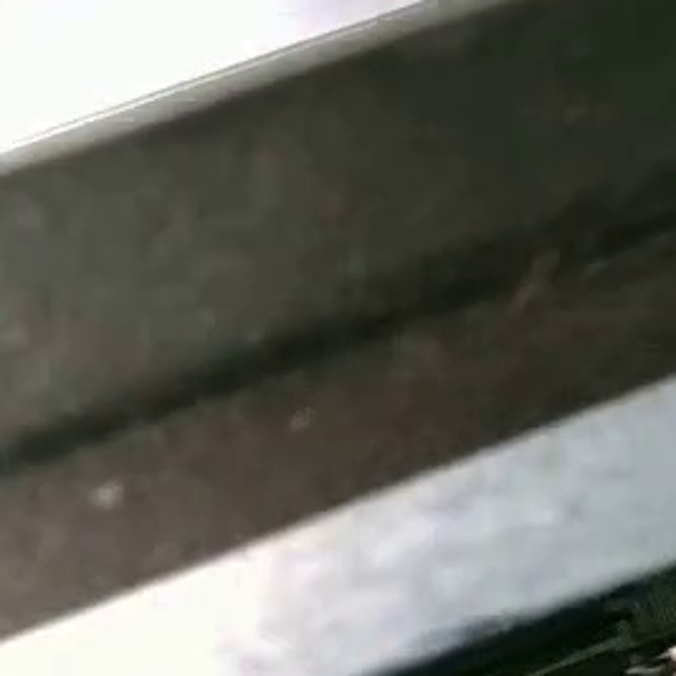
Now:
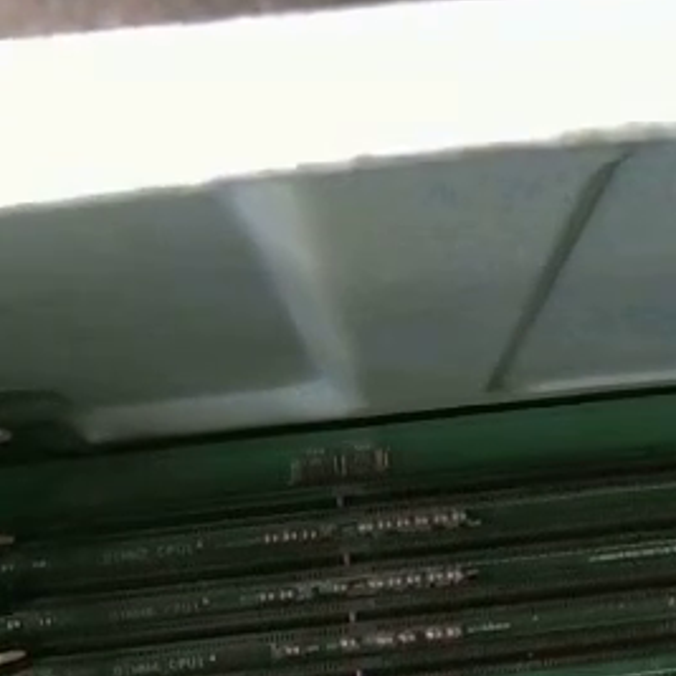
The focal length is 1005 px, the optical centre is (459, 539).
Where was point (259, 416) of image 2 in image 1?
hidden
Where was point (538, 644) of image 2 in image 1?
out of view
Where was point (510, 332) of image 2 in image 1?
hidden
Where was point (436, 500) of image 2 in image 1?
out of view
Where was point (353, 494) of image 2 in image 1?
out of view
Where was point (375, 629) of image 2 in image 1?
out of view
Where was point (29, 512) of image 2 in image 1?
out of view
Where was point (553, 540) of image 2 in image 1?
out of view
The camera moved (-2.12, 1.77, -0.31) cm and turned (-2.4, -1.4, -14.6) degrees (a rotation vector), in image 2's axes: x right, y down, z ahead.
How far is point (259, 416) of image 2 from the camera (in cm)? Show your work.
Same point in image 1: hidden, so can't triangulate
Depth by eye: about 17.9 cm
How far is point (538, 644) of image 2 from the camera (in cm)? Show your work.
Same point in image 1: out of view, so can't triangulate
Depth by eye: about 18.0 cm
